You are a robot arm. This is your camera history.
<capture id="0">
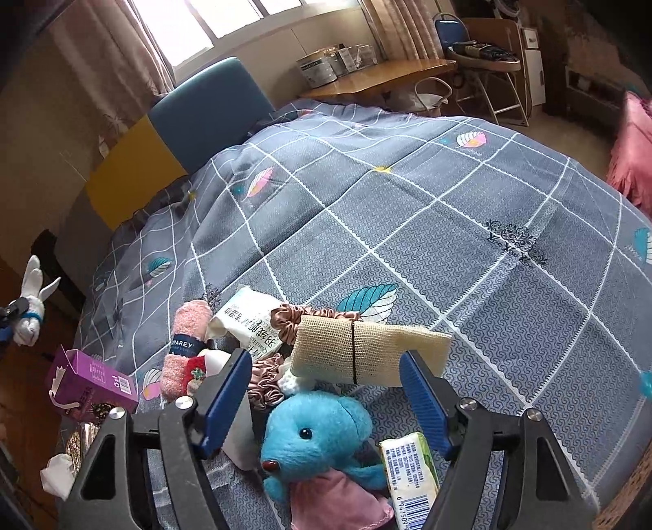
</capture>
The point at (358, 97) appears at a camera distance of 59.2 centimetres.
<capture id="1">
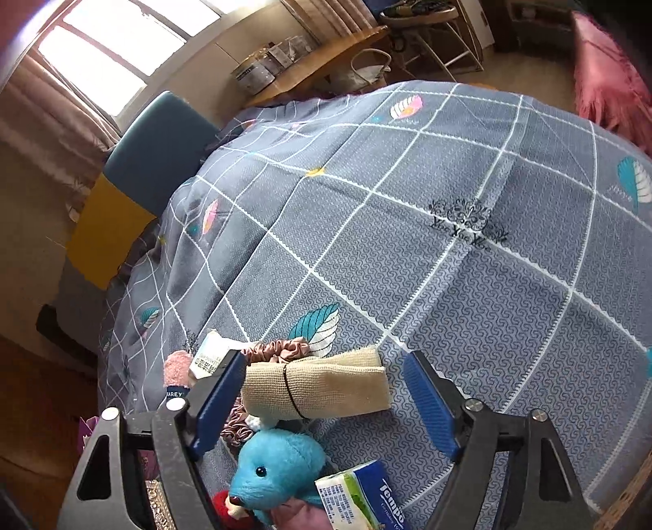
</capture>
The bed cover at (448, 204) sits 19.4 centimetres from the camera.
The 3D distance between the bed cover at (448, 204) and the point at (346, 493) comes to 22.8 centimetres.
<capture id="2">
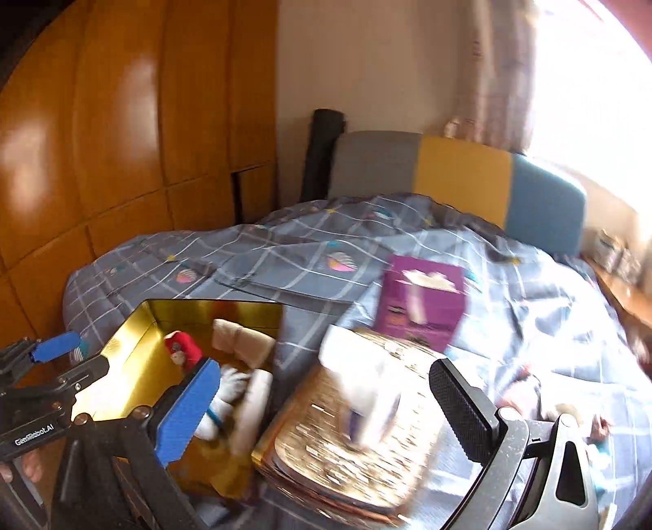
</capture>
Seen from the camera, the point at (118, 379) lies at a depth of 27.4 centimetres.
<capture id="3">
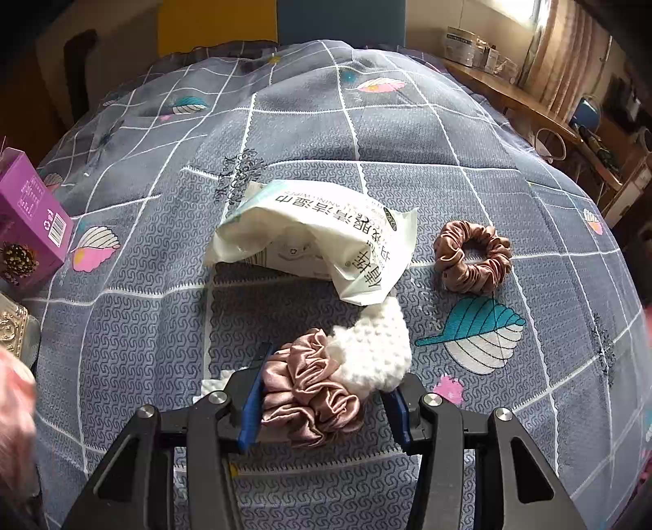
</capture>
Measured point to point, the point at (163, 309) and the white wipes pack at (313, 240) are 10.3 centimetres apart.
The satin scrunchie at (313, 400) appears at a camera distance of 8.4 centimetres.
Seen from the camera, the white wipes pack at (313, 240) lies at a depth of 11.5 centimetres.
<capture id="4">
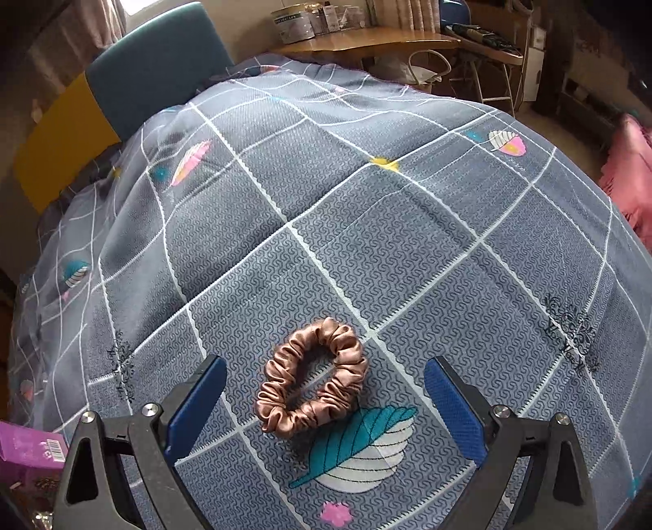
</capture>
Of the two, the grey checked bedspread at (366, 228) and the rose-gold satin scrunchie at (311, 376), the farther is the grey checked bedspread.
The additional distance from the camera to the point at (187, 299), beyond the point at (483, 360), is 6.0 centimetres.
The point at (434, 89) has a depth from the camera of 58.6 centimetres.
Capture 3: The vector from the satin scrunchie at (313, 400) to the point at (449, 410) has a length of 4.8 centimetres.
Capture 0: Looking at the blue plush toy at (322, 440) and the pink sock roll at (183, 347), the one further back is the pink sock roll.
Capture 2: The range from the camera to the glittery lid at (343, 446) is 14.1 centimetres.
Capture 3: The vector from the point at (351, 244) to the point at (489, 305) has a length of 10.4 centimetres.
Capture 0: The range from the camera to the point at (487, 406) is 13.6 centimetres.
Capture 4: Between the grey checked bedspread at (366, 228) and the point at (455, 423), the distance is 13.8 centimetres.
